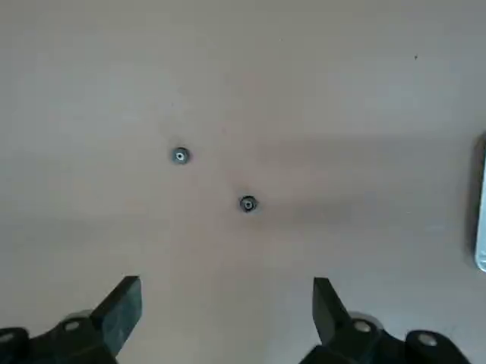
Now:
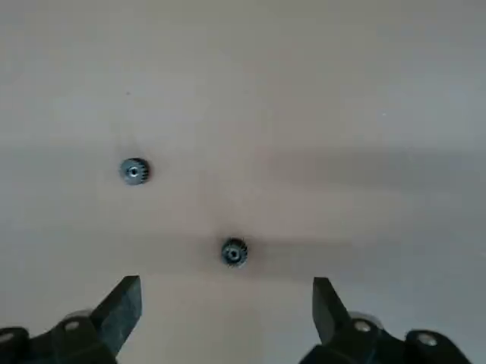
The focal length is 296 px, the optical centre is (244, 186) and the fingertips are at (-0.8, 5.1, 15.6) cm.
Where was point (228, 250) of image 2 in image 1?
[244, 202]
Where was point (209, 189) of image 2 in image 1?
[230, 165]
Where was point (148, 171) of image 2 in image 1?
[188, 155]
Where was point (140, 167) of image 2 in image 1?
[184, 153]
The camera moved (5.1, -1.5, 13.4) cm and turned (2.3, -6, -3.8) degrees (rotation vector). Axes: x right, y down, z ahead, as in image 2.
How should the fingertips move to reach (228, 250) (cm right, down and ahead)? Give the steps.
Same point in image 1: (244, 202)
Lens distortion: small
With the camera's turn undone = (244, 202) rotated by (-2.3, 6, 3.8) degrees = (274, 215)
Disparity in x = 274 - 228 = 46 px
Pixels from centre = 274 - 244 = 30 px
Depth = (focal length * move right - pixels from centre * move ahead) / disparity = (296 * 5.1 - 30 * 13.4) / 46 = (1509.6 - 402) / 46 = 1107.6 / 46 = 24.1 cm
Right of the camera = (x - centre x) * depth / focal length = (228 - 244) * 24.1 / 296 = -1.3 cm
Down from the camera = (y - centre y) * depth / focal length = (250 - 186) * 24.1 / 296 = 5.2 cm
Offset = (right, down, depth) - fingertips = (-1.3, 5.2, 24.1) - (-0.8, 5.1, 15.6) = (-0.5, 0.1, 8.5) cm
Between the fingers? no
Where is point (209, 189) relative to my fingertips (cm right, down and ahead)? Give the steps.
Same point in image 1: (230, 165)
Lens distortion: small
With the camera's turn undone = (230, 165) rotated by (-2.3, 6, 3.8) degrees = (262, 177)
Disparity in x = 262 - 209 = 53 px
Pixels from centre = 262 - 244 = 18 px
Depth = (focal length * move right - pixels from centre * move ahead) / disparity = (296 * 5.1 - 18 * 13.4) / 53 = (1509.6 - 241.2) / 53 = 1268.4 / 53 = 23.9 cm
Right of the camera = (x - centre x) * depth / focal length = (209 - 244) * 23.9 / 296 = -2.8 cm
Down from the camera = (y - centre y) * depth / focal length = (189 - 186) * 23.9 / 296 = 0.2 cm
Offset = (right, down, depth) - fingertips = (-2.8, 0.2, 23.9) - (-0.8, 5.1, 15.6) = (-2.0, -4.9, 8.3) cm
Between the fingers? no
